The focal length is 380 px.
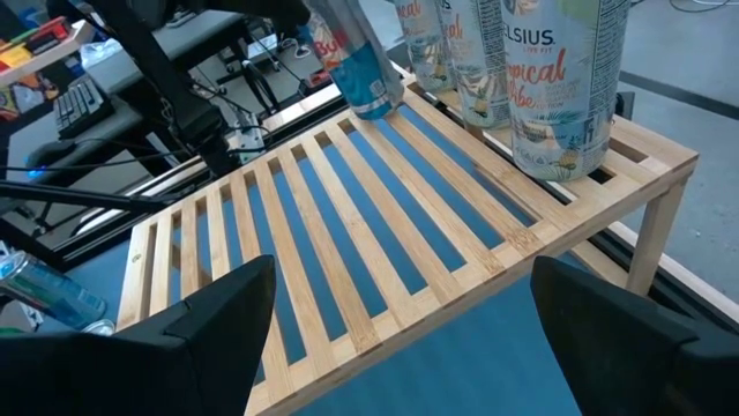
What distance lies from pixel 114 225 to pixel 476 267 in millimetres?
743

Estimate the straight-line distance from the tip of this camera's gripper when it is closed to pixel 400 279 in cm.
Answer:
12.4

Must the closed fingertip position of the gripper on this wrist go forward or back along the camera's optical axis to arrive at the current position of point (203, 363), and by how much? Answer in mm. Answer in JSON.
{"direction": "back", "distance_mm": 41}

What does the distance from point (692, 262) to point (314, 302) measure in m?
1.35

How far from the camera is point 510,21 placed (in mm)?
181

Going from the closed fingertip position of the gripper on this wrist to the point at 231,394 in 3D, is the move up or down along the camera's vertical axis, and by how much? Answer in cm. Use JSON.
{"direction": "down", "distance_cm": 2.1}

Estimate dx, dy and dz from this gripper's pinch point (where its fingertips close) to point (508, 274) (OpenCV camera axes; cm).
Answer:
(6.6, 1.8, 10.3)

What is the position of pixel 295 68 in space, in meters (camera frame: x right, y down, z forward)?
(-0.659, -1.184, 3.119)

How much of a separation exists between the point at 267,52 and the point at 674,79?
115.10 inches

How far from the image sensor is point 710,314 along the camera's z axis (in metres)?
0.29

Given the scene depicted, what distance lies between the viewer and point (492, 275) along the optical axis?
0.687 ft

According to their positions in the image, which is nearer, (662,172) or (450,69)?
(662,172)

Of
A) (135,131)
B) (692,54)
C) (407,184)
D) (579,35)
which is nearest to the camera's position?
(579,35)

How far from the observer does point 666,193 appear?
9.15 inches

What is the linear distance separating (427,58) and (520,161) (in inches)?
5.63

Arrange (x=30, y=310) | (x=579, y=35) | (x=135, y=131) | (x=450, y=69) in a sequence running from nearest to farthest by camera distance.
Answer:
1. (x=579, y=35)
2. (x=450, y=69)
3. (x=30, y=310)
4. (x=135, y=131)

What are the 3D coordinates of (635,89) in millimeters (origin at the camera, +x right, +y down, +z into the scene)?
(1235, -567, 1734)

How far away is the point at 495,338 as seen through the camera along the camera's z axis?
35.1cm

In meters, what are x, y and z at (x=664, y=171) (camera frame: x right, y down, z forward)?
(0.171, -0.022, 0.216)

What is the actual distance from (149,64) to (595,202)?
0.61 m

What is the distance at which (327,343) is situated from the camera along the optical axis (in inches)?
8.43

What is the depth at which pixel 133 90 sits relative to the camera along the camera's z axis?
3.087 feet

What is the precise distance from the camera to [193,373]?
65 millimetres

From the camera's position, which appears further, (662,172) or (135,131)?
(135,131)

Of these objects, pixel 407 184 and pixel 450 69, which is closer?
pixel 407 184

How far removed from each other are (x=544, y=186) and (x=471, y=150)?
61mm

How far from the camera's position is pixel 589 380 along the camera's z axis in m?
0.08
